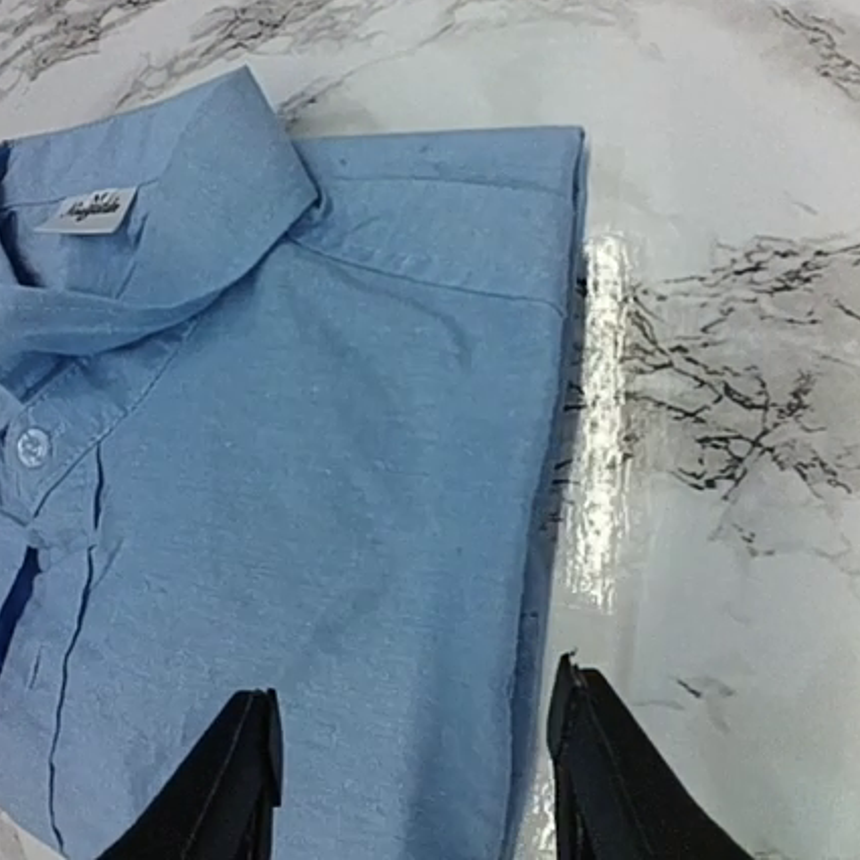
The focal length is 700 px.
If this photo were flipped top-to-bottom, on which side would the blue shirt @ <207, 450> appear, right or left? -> Left.
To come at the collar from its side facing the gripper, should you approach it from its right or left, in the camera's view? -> Right.
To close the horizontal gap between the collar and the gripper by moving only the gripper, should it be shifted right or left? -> Left.
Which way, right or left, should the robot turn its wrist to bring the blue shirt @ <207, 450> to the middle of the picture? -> Left.
